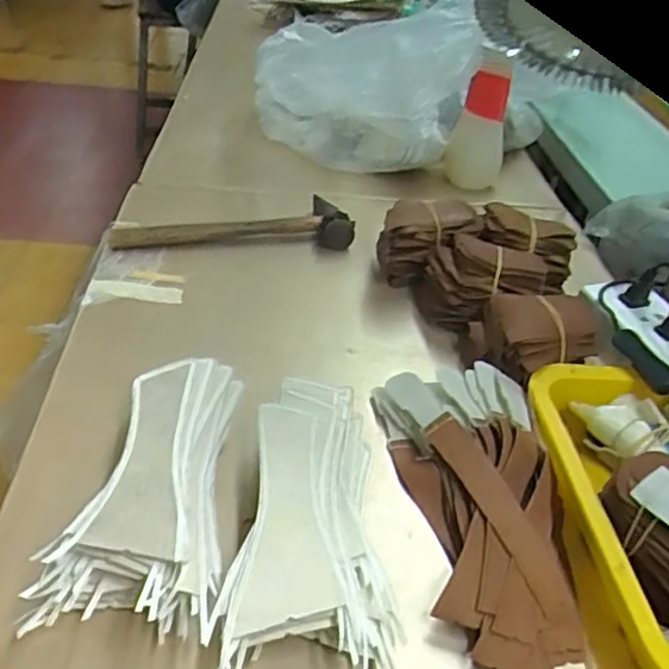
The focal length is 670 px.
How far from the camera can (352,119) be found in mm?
826

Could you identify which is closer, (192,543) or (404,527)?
(192,543)

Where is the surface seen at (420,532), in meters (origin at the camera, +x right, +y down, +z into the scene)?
(0.055, 0.126, 0.427)

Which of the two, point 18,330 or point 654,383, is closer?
point 654,383

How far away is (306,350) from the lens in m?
0.566

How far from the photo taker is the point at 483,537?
413 mm

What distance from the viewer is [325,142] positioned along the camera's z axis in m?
0.900

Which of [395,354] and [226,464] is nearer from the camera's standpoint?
[226,464]

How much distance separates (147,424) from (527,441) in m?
0.257

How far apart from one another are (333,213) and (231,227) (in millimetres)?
108

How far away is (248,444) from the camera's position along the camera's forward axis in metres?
0.469

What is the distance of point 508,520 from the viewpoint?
1.391ft

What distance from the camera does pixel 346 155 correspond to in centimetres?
87.3

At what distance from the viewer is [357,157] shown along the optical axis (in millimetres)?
869

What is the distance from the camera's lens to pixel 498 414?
0.477 metres

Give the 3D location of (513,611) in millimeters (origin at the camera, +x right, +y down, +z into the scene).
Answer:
(100, 154, 375)

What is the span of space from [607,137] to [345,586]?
112.1cm

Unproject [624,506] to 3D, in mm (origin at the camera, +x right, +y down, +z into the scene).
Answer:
(173, 102, 400)

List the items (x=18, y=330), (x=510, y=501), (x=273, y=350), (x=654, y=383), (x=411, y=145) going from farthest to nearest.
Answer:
1. (x=18, y=330)
2. (x=411, y=145)
3. (x=273, y=350)
4. (x=654, y=383)
5. (x=510, y=501)

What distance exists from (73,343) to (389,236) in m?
0.292

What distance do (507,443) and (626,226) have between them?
0.354m

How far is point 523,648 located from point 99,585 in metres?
0.230

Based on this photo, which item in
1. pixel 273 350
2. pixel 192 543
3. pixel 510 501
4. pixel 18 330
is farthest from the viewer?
pixel 18 330
